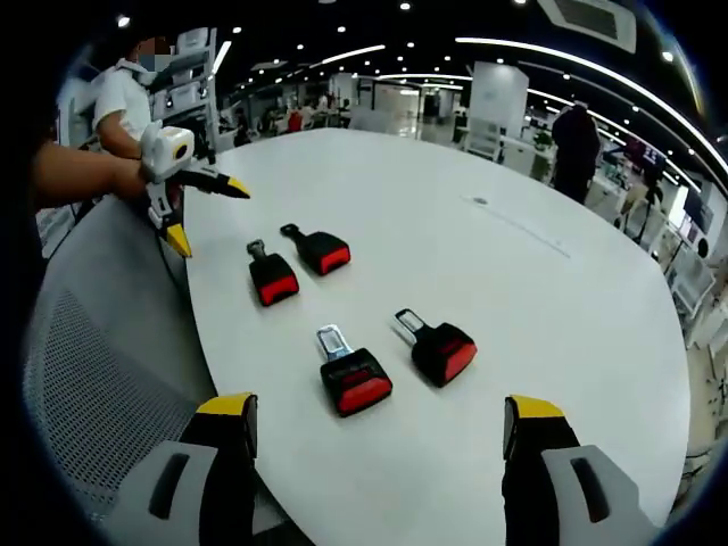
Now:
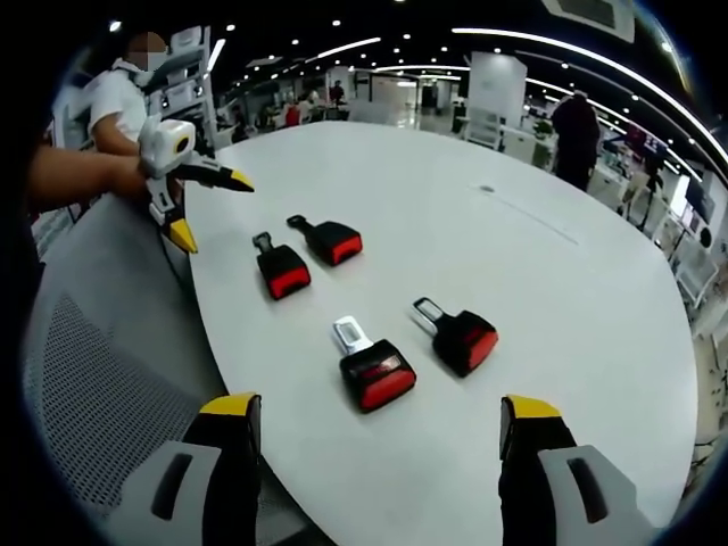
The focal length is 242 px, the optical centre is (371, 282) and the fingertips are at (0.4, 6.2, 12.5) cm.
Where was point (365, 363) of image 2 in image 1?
[345, 369]
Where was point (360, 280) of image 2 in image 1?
[346, 289]
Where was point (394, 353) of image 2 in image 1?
[372, 361]
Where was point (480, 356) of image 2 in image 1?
[457, 367]
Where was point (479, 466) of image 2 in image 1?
[461, 472]
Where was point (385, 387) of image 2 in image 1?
[361, 393]
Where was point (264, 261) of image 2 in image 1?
[255, 268]
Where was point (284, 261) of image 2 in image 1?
[275, 269]
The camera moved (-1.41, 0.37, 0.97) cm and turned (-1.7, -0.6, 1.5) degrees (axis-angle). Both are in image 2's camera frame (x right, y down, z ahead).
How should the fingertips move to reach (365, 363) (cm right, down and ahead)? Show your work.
In image 1: (345, 369)
Lens distortion: too large to triangulate
Depth by eye ≈ 18.3 cm
Right of the camera ≈ -0.4 cm
Down from the camera ≈ 6.3 cm
From the fingertips = (right, down, depth) − fingertips = (-0.4, 6.3, 18.3) − (0.4, 6.2, 12.5) = (-0.8, 0.1, 5.8) cm
If I closed now, would that point be between the fingertips? no
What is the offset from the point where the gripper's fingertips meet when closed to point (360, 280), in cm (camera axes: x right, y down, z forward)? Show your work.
In image 1: (346, 289)
Lens distortion: small
With the camera's turn undone = (346, 289) rotated by (1.7, 0.6, -1.5) degrees = (349, 282)
Disparity in x = 349 − 360 = -11 px
Pixels from centre = 349 − 371 = -22 px
Depth = (focal length × move right − pixels from centre × move ahead) ÷ disparity = (242 × (-1.41) − (-22) × 0.97) ÷ (-11) = (-341.22 − (-21.34)) ÷ (-11) = -319.88 ÷ (-11) = 29.1 cm
Right of the camera = (x − centre x) × depth ÷ focal length = (360 − 371) × 29.1 ÷ 242 = -1.3 cm
Down from the camera = (y − centre y) × depth ÷ focal length = (280 − 282) × 29.1 ÷ 242 = -0.2 cm
From the fingertips = (right, down, depth) − fingertips = (-1.3, -0.2, 29.1) − (0.4, 6.2, 12.5) = (-1.7, -6.4, 16.6) cm
If I closed now, would that point be between the fingertips? no
